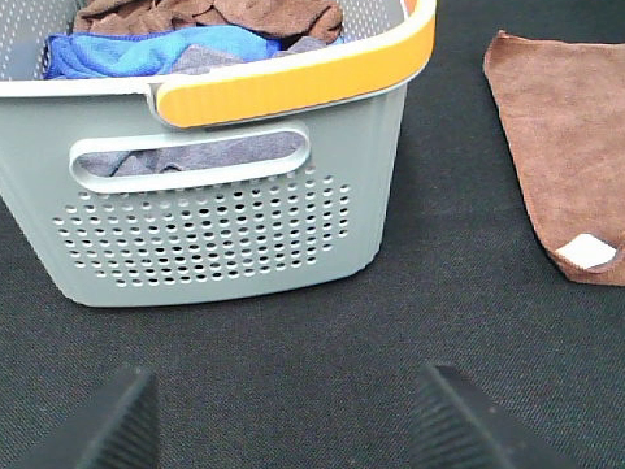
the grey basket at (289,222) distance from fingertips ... 26.1 cm.
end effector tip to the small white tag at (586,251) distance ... 38.5 cm.
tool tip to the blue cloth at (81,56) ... 42.7 cm.
